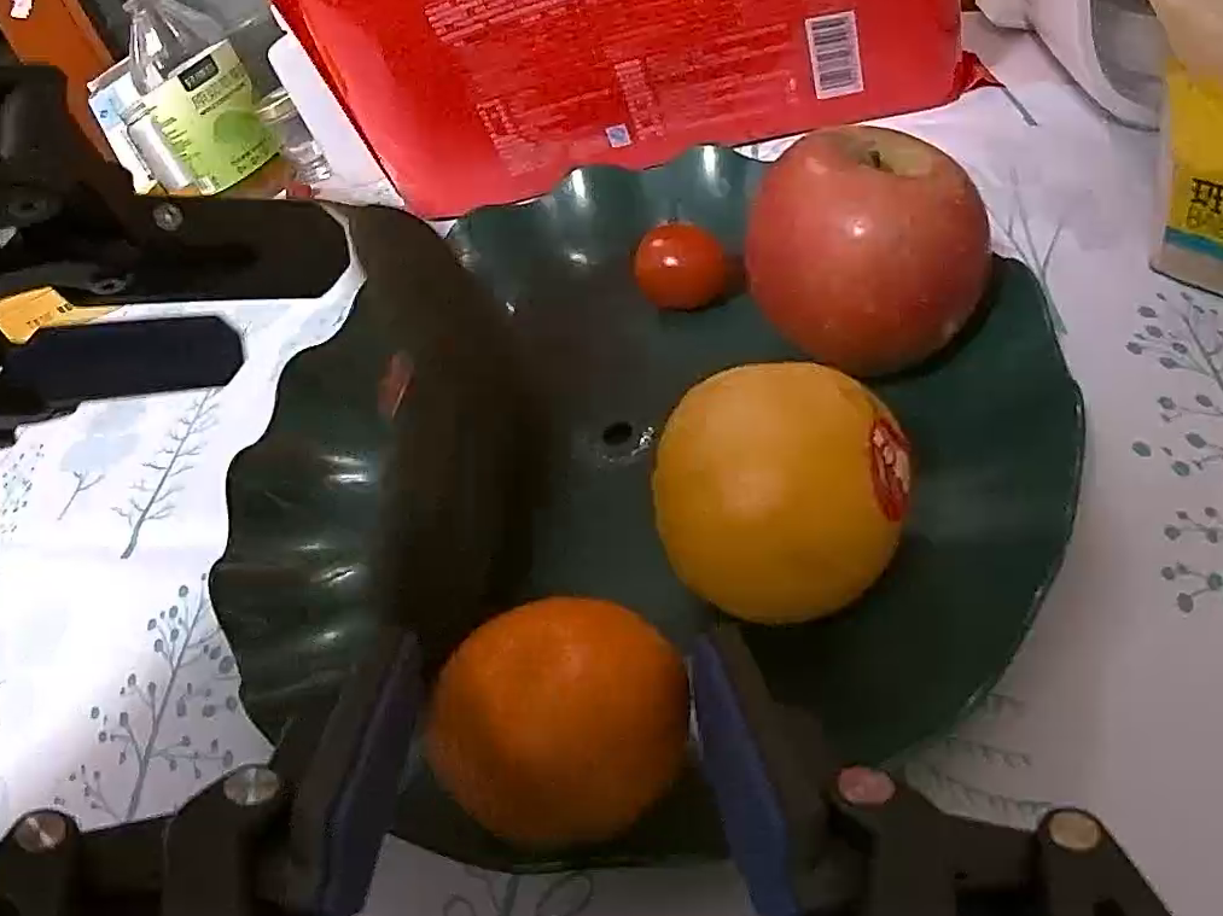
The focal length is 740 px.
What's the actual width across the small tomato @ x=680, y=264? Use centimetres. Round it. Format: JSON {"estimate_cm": 3}
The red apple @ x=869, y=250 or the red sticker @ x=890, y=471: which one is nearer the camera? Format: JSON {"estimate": "red sticker"}
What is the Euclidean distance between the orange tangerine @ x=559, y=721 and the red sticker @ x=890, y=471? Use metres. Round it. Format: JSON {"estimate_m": 0.08}
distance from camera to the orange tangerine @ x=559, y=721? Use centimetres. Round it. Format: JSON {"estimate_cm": 10}
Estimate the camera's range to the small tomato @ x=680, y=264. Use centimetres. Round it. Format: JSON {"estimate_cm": 22}
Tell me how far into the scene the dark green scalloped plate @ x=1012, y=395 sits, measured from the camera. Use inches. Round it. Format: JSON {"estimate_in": 6}
